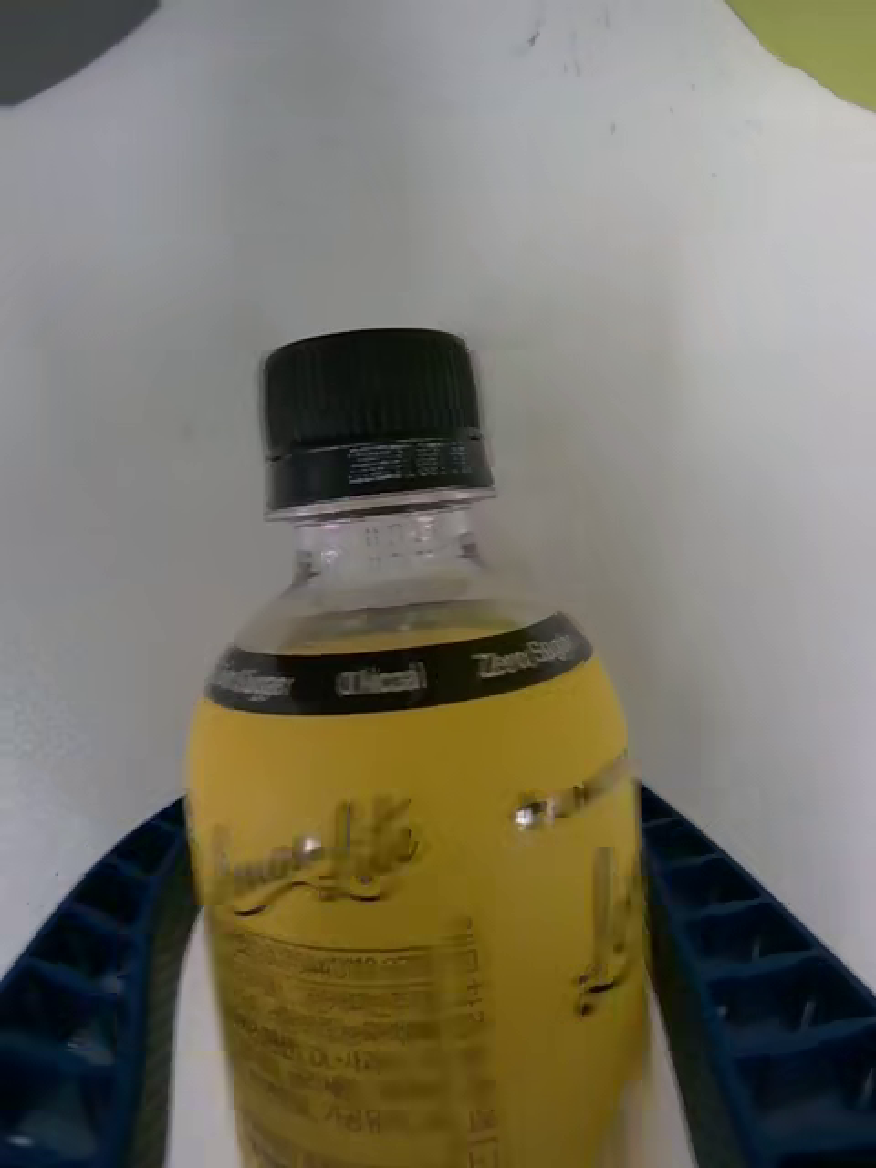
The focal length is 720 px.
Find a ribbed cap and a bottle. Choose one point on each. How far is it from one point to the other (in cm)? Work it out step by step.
Ribbed cap: pixel (378, 411), depth ≈ 8.9 cm
Bottle: pixel (415, 836), depth ≈ 8.0 cm
Difference across the image ≈ 5.0 cm
Depth difference = 8.9 - 8.0 = 0.9 cm
Straight-line distance = √(difference across the image² + depth difference²) = √(5.0² + 0.9²) = 5.1 cm
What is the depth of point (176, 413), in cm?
13.1
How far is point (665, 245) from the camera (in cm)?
13.1
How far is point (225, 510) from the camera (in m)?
0.133
